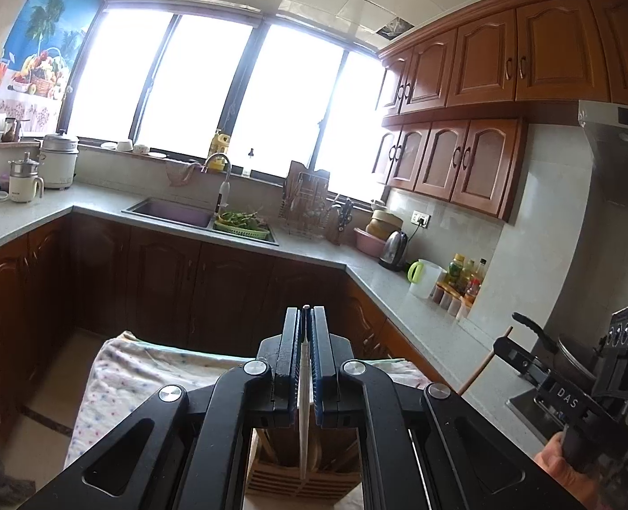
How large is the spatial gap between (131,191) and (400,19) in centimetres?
198.1

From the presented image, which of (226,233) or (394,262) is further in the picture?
(394,262)

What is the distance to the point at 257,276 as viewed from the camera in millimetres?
1290

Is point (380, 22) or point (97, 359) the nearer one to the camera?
point (97, 359)

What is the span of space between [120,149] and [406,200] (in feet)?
6.608

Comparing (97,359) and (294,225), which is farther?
(294,225)

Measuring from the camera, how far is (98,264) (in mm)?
1045

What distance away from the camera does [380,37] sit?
1.431m

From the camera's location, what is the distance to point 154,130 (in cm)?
154.4

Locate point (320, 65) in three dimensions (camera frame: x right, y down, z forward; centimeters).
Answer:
(6.3, -139.1, 168.8)

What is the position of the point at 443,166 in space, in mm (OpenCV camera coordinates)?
(634, -422, 1196)

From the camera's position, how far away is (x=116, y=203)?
1150 millimetres

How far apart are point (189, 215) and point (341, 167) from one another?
1.141 meters

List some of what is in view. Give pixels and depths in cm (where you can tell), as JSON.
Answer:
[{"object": "kettle", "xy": [393, 244], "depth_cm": 152.1}, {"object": "jug", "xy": [422, 277], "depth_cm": 118.2}, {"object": "pan", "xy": [574, 358]}, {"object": "wooden utensil holder", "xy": [302, 483]}, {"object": "sink", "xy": [172, 212], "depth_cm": 143.0}, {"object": "thin pale chopstick", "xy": [302, 420]}]

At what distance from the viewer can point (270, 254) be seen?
4.164 feet

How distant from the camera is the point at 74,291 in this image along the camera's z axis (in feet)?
3.403

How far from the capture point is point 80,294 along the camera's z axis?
1053 mm

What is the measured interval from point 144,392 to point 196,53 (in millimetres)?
2035
